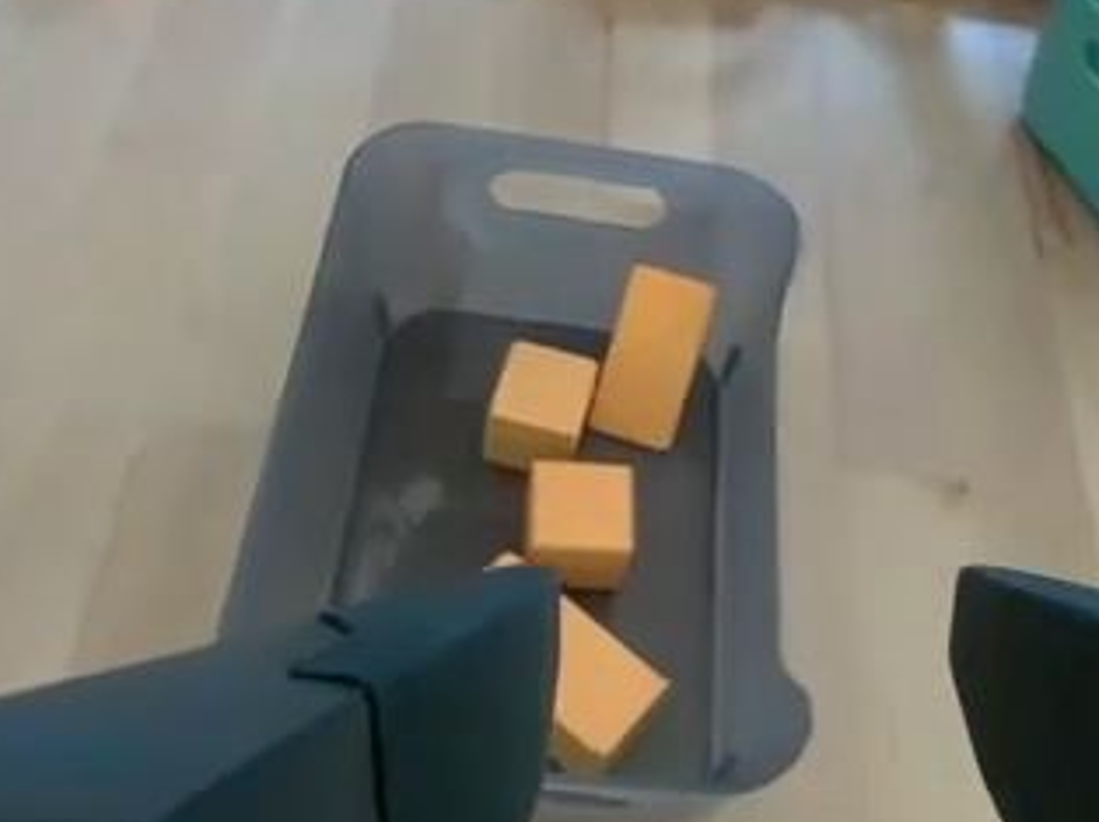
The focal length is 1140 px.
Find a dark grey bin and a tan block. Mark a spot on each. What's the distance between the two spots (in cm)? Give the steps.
Dark grey bin: at (460, 274), depth ≈ 40.6 cm
Tan block: at (537, 411), depth ≈ 36.3 cm
Offset in the image plane ≈ 5.9 cm
Depth offset = 40.6 − 36.3 = 4.3 cm
Total distance = √(offset in the image plane² + depth offset²) = √(5.9² + 4.3²) = 7.3 cm
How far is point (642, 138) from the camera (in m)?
0.495
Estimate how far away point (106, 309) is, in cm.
40.3
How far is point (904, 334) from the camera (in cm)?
45.6
